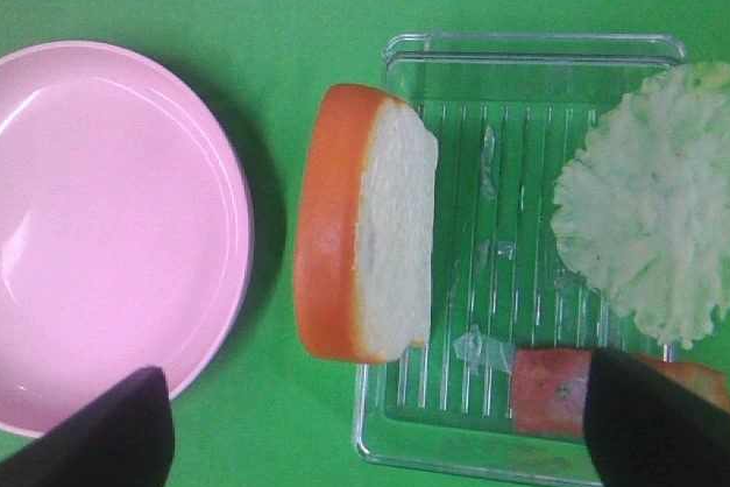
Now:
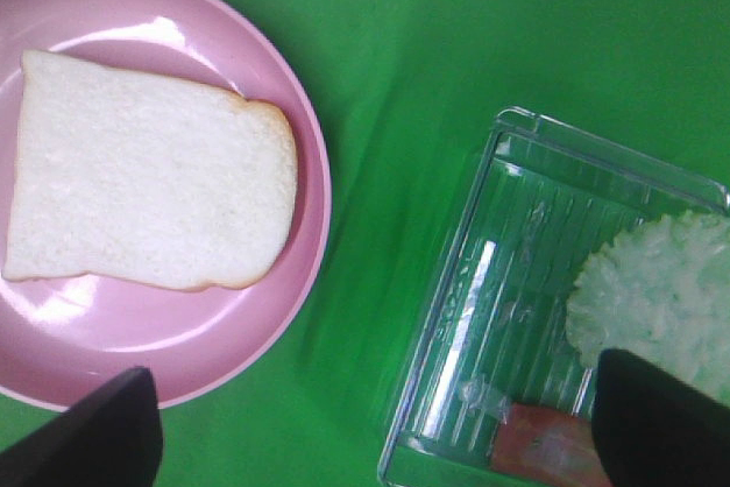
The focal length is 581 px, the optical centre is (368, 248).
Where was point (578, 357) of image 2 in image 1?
[584, 282]
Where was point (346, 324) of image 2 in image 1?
hidden
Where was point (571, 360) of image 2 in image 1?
[578, 288]
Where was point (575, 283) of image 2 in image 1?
[555, 201]
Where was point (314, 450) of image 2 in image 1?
[319, 443]
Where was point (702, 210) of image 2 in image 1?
[661, 71]
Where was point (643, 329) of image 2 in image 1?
[633, 225]
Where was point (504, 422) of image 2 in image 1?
[516, 374]
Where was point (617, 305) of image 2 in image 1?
[601, 210]
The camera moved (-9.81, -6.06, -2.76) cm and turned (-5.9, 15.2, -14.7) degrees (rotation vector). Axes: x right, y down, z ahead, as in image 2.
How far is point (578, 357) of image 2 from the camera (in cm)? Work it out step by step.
In image 1: (584, 282)
Lens distortion: small
With the camera's turn undone = (584, 282) rotated by (5.9, -15.2, 14.7) degrees = (415, 254)
Shift in x = 415 − 578 = -163 px
Pixels from centre = 415 − 368 = 47 px
Depth = (focal length × move right − pixels from centre × move ahead) ÷ shift = (581 × (-9.81) − 47 × (-2.76)) ÷ (-163) = (-5699.61 − (-129.72)) ÷ (-163) = -5569.89 ÷ (-163) = 34.2 cm
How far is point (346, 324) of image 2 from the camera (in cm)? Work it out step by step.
In image 1: hidden, so can't triangulate
Estimated depth ≈ 32.3 cm
